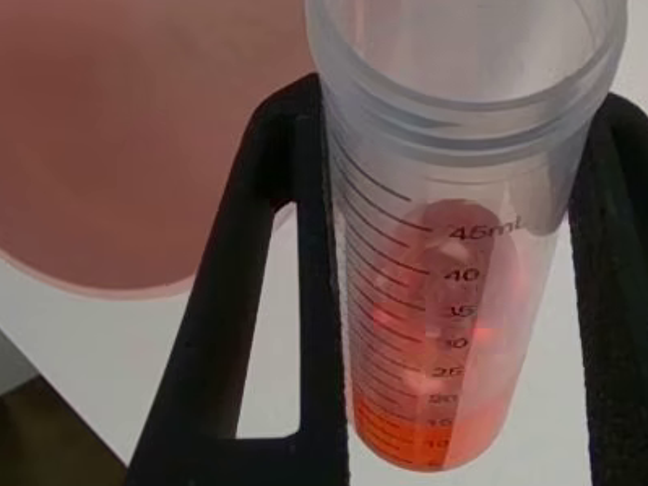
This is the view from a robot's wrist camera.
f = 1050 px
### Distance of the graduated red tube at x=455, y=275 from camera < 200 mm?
yes

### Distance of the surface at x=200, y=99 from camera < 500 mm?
yes

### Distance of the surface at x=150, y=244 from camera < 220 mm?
no

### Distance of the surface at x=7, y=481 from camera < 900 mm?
no

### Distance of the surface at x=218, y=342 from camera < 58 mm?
no

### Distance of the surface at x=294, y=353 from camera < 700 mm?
yes

